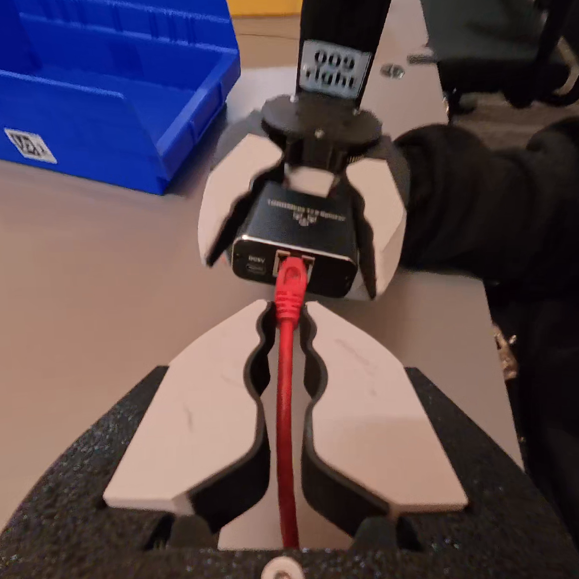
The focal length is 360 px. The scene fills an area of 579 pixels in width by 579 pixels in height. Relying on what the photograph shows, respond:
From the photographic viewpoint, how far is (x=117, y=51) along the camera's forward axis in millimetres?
486

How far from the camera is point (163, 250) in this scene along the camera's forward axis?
1.116 feet

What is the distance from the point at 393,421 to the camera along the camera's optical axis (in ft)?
0.25

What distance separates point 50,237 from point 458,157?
0.37 metres

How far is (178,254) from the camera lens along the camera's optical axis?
33.8 centimetres

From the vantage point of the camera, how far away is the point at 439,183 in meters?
0.30

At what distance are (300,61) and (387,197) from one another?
0.11 metres

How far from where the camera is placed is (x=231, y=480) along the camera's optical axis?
6.3cm

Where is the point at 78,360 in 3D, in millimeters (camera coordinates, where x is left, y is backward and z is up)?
(164, -271, -57)

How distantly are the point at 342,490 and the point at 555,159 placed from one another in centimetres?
35.5

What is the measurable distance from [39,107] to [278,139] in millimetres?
237

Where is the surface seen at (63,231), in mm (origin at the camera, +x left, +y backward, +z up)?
(217, -350, 52)

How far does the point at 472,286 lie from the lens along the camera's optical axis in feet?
1.07

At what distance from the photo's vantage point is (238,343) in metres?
0.10

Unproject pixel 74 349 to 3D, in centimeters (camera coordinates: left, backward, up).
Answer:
(17.0, -27.5, -5.0)

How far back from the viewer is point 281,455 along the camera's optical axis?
112 mm
